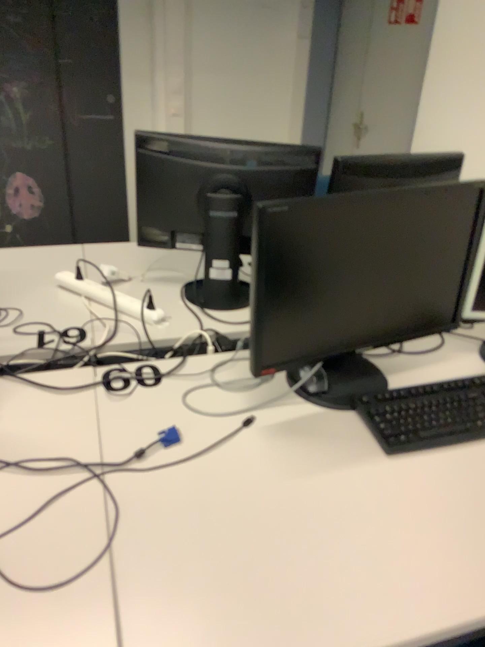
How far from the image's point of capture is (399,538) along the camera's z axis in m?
0.89

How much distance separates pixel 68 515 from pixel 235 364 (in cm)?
57

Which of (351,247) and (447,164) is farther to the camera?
(447,164)

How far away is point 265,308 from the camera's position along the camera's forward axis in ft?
3.42

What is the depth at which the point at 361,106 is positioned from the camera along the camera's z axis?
11.1 feet

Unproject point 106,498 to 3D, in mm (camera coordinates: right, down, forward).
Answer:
(-240, 322, 936)

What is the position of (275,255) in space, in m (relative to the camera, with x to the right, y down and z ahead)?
(0.06, -0.12, 1.01)

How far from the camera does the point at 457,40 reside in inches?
87.3

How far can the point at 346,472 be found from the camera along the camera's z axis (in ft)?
3.36

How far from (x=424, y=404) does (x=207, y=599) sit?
648 millimetres

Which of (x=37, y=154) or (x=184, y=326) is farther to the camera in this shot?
(x=37, y=154)

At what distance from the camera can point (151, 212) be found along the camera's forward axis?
1.63 m

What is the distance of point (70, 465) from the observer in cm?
101

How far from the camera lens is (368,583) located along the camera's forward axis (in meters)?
0.81

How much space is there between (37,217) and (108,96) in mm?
1001

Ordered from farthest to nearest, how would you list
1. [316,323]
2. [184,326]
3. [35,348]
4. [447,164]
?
[447,164] → [184,326] → [35,348] → [316,323]

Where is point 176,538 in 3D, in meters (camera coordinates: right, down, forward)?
(-0.11, 0.37, 0.87)

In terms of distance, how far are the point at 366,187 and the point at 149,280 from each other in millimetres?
762

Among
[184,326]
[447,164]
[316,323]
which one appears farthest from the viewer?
[447,164]

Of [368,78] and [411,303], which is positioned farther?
[368,78]

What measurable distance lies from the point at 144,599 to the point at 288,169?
121 centimetres

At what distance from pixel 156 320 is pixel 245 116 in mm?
2860

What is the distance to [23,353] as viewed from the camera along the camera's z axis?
1.37 metres
